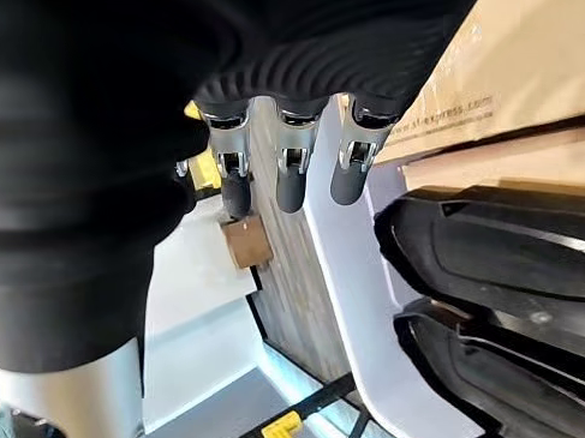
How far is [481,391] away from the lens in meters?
0.432

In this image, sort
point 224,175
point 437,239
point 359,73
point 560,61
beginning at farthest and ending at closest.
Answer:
1. point 437,239
2. point 560,61
3. point 224,175
4. point 359,73

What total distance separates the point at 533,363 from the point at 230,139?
1.197 feet

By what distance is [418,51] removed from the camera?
0.079 metres

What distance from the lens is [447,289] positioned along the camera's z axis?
441mm

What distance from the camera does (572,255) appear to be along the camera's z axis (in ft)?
1.015

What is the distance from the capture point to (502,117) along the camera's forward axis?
0.298m

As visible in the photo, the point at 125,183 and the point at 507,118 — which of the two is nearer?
the point at 125,183

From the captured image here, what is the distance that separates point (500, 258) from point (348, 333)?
26.2 centimetres

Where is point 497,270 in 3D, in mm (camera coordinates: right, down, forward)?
(197, 51, 375)

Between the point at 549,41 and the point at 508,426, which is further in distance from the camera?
the point at 508,426

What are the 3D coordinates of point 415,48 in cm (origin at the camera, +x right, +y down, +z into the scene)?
(2.3, -3.2, 7.8)

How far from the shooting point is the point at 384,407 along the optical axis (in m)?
0.556

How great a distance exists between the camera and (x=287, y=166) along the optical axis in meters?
0.160

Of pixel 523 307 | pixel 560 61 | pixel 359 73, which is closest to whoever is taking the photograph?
pixel 359 73

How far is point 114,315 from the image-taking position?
0.056 metres

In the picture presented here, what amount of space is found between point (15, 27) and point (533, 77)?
307mm

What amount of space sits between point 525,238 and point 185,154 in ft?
1.151

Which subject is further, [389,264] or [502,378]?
[389,264]

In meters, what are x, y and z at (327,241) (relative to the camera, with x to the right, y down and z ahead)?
(0.049, 0.033, 0.534)

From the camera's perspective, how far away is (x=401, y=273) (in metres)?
0.501

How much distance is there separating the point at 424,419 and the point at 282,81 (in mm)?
557
